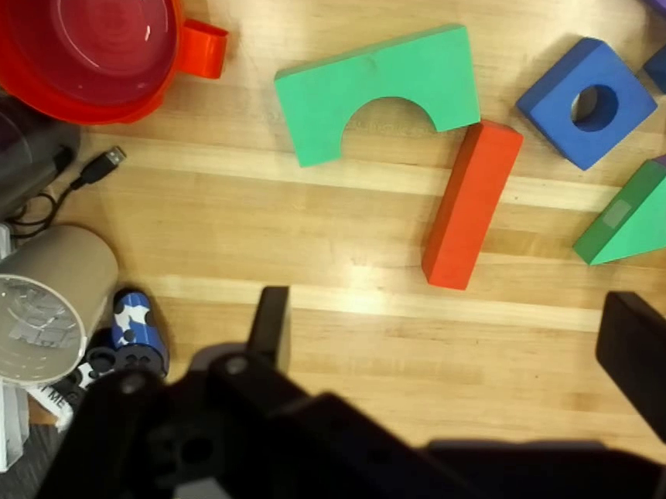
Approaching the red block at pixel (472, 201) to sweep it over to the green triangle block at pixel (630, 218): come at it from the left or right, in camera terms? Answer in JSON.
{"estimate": "left"}

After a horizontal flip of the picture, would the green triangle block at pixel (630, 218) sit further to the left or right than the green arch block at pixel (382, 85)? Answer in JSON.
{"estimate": "left"}

